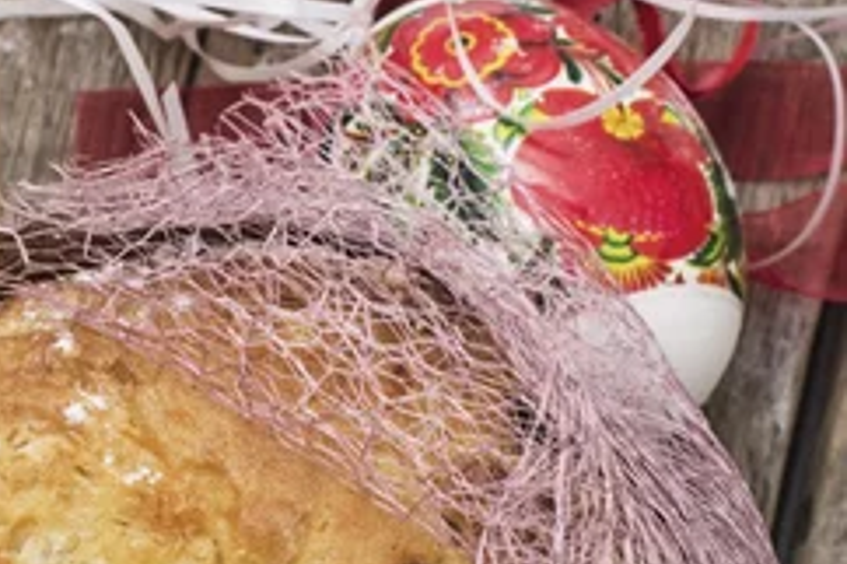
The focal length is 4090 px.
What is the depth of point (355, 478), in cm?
44.3
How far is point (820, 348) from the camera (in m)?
0.540
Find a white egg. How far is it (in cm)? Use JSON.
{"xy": [586, 166], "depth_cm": 49.8}
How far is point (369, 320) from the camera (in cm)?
45.5
